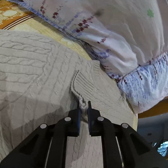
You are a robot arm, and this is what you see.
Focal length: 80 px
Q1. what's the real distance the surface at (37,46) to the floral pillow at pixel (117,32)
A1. 0.161 metres.

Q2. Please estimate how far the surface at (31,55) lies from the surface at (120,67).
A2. 0.213 metres.

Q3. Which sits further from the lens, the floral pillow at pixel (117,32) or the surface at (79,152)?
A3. The floral pillow at pixel (117,32).

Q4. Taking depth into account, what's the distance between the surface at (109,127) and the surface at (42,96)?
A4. 0.086 metres.

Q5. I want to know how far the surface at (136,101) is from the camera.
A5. 0.311 metres.

